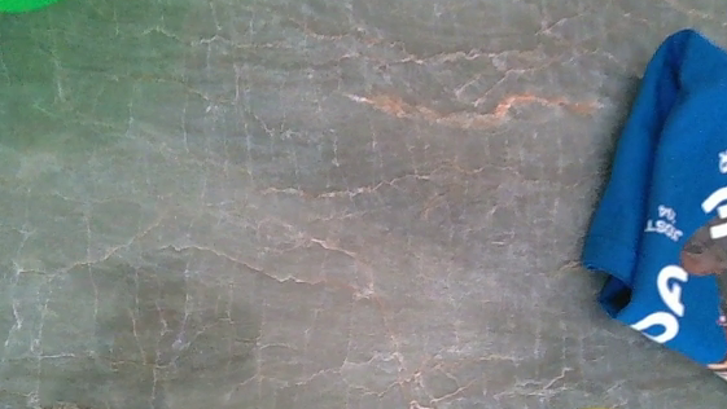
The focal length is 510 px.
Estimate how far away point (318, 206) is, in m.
0.257
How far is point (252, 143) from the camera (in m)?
0.245
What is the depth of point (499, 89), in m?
0.306
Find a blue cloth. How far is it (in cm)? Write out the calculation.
Position in the image: (692, 233)
Endpoints: (690, 30), (690, 356)
Apparent size = 356 - 30 = 326 px
True size ≈ 21.5 cm
Distance from the camera = focal length × true size / apparent size = 510 × 21.5 / 326 = 33.6 cm
